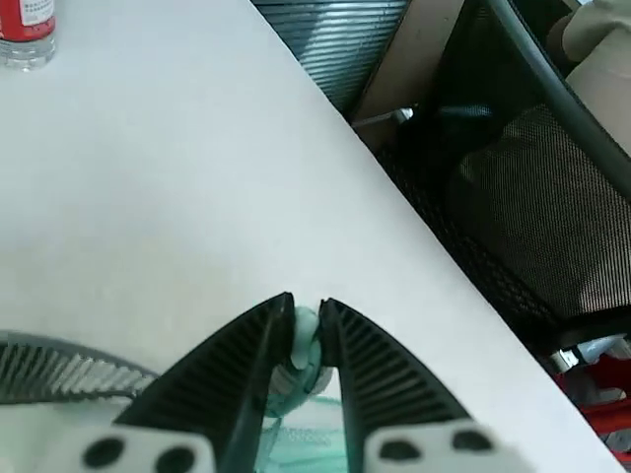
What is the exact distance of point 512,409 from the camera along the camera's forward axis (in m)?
0.43

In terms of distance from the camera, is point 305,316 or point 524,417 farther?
point 524,417

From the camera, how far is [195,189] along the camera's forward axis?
1.270 feet

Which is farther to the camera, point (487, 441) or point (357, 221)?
point (357, 221)

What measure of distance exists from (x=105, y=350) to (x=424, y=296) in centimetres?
28.3

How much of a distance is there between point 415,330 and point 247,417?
34.5 cm

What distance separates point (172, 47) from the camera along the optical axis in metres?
0.45

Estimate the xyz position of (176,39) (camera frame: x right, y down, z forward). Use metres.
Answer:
(-0.151, -0.200, 0.453)

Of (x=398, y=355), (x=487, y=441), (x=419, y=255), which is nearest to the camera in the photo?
(x=487, y=441)

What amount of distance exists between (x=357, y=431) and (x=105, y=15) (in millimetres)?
479

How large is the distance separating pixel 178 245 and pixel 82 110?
14.3cm

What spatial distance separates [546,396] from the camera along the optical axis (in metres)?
0.46

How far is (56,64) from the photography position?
0.39 meters

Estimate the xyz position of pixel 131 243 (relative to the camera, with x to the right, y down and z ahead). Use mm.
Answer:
(-149, 5, 343)

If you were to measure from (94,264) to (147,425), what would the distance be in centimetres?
28.1

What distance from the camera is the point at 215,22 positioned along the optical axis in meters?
0.49

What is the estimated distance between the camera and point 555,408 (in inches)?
17.95

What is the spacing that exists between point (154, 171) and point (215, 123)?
0.272ft

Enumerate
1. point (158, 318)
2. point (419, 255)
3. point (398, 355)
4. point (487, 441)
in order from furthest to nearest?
point (419, 255), point (158, 318), point (398, 355), point (487, 441)

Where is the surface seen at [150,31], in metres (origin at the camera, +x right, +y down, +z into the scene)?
(-0.174, -0.205, 0.444)

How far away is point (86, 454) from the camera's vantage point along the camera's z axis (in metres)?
0.07

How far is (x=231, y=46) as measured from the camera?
48.0 centimetres

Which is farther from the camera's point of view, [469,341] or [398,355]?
[469,341]
